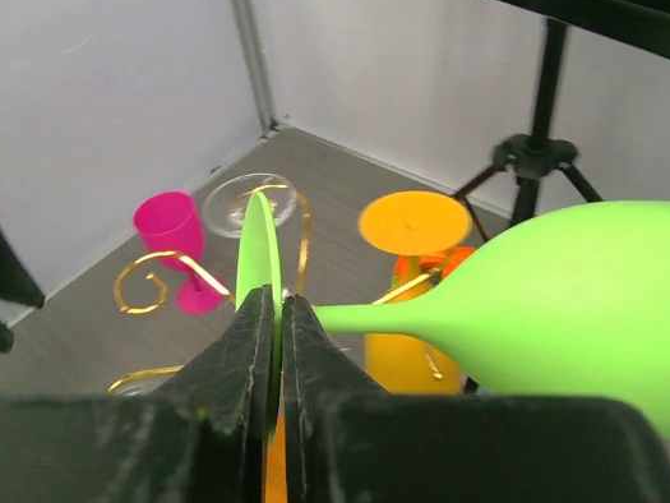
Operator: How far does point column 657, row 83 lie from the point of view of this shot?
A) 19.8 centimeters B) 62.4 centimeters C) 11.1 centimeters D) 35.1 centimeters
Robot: B) 62.4 centimeters
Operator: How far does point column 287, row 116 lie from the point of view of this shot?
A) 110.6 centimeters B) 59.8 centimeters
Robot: A) 110.6 centimeters
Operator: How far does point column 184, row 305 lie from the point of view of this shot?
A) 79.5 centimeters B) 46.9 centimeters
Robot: A) 79.5 centimeters
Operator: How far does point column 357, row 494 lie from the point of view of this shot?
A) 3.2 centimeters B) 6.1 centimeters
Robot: A) 3.2 centimeters
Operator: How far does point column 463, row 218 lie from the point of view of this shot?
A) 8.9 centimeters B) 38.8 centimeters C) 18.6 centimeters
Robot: B) 38.8 centimeters
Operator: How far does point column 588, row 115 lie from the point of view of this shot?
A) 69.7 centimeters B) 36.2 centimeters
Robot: A) 69.7 centimeters
